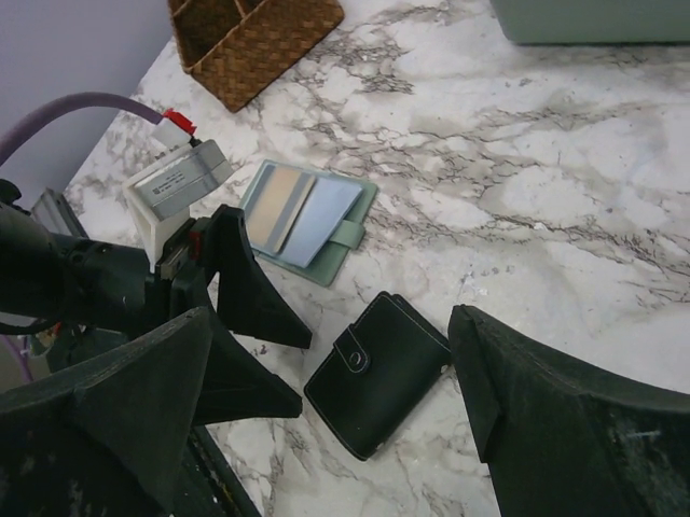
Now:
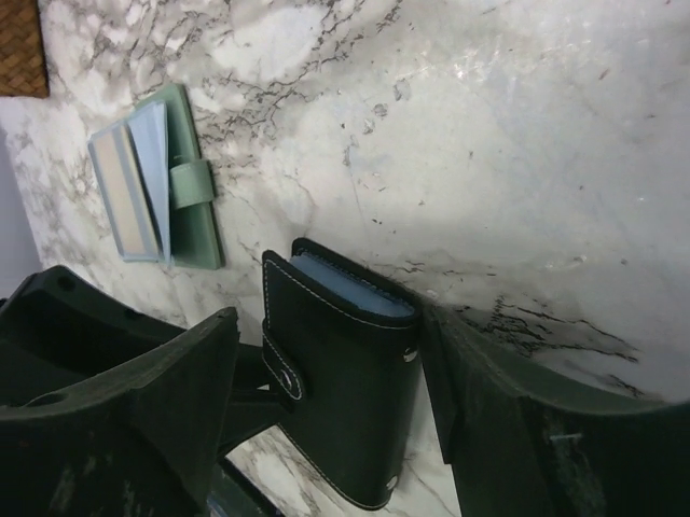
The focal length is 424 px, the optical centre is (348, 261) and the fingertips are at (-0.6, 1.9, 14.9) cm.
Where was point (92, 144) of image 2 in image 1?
[274, 167]
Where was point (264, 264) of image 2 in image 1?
[378, 296]
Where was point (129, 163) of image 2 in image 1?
[301, 195]
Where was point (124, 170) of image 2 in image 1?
[291, 196]
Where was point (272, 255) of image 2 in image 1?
[388, 294]
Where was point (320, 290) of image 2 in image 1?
[416, 316]
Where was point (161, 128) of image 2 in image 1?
[352, 198]
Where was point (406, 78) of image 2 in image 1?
[515, 266]
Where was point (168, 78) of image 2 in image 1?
[367, 177]
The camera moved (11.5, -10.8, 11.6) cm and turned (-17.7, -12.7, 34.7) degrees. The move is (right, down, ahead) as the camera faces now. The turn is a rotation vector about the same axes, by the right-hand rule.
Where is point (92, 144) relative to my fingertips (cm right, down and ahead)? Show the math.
In image 1: (274, 167)
Lens distortion: small
With the camera's turn undone = (274, 167) rotated by (17.7, 12.7, -34.7) degrees = (277, 66)
Parallax in x = 277 − 92 = 185 px
Pixels from centre = 277 − 348 = -71 px
Depth = (focal length × move right − pixels from centre × move ahead) / parallax = (424 × 11.5 − (-71) × 11.6) / 185 = (4876 − (-823.6)) / 185 = 5699.6 / 185 = 30.8 cm
Right of the camera ≈ -18.9 cm
Down from the camera ≈ -8.6 cm
From the fingertips = (right, down, depth) − fingertips = (-18.9, -8.6, 30.8) − (-0.6, 1.9, 14.9) = (-18.3, -10.5, 15.9) cm
If I closed now, would that point be between the fingertips? no
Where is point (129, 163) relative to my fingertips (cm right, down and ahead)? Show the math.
In image 1: (301, 195)
Lens distortion: small
With the camera's turn undone = (301, 195) rotated by (17.7, 12.7, -34.7) degrees = (318, 74)
Parallax in x = 318 − 129 = 189 px
Pixels from centre = 318 − 348 = -30 px
Depth = (focal length × move right − pixels from centre × move ahead) / parallax = (424 × 11.5 − (-30) × 11.6) / 189 = (4876 − (-348)) / 189 = 5224 / 189 = 27.6 cm
Right of the camera = (x − centre x) × depth / focal length = (129 − 348) × 27.6 / 424 = -14.3 cm
Down from the camera = (y − centre y) × depth / focal length = (163 − 261) × 27.6 / 424 = -6.4 cm
From the fingertips = (right, down, depth) − fingertips = (-14.3, -6.4, 27.6) − (-0.6, 1.9, 14.9) = (-13.7, -8.3, 12.7) cm
If I closed now, would that point be between the fingertips? no
